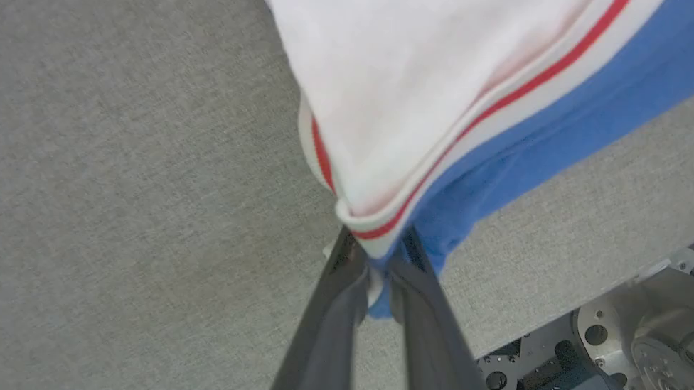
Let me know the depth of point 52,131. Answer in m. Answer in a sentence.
The camera is separated from point 52,131 by 0.151 m.
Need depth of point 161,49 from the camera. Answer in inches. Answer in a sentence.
The distance between the lens and point 161,49 is 5.7 in.
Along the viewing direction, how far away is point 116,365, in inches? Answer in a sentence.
In camera coordinates, point 116,365 has a depth of 6.9 in.
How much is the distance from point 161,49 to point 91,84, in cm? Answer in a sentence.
Measured in 3D, the distance from point 161,49 to point 91,84 is 3.3 cm.
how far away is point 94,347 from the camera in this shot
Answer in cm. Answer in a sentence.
Looking through the camera, point 94,347 is about 17.2 cm away.
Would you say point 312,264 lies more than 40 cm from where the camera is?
no
